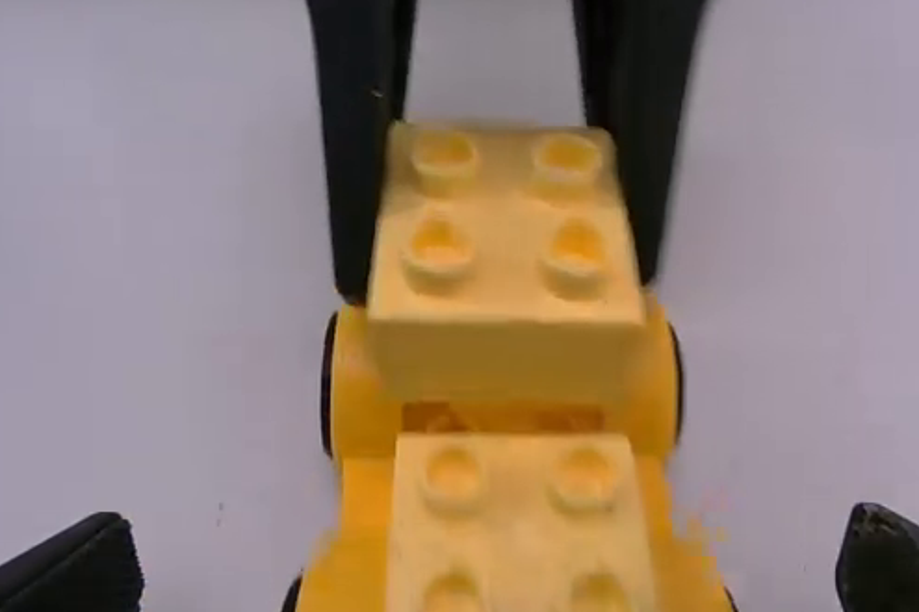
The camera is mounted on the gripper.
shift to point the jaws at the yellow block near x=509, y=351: Right 0 centimetres, then up 3 centimetres
